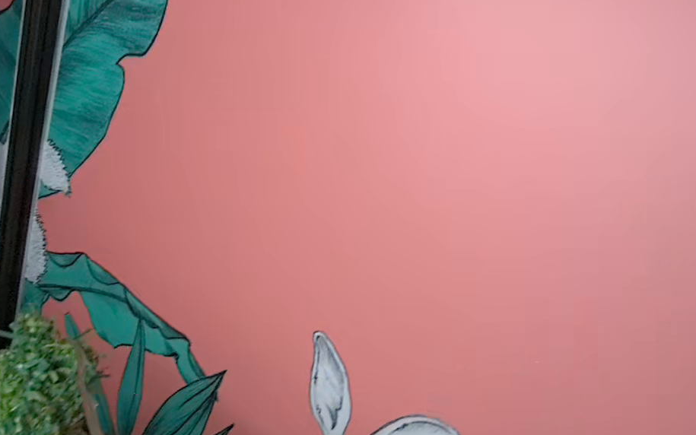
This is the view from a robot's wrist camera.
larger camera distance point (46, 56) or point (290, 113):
Point (46, 56).
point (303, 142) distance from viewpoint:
21 inches.
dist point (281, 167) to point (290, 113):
2 inches.
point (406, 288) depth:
20 inches.
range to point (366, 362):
20 inches.
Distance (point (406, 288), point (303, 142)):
7 inches.
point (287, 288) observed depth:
21 inches.
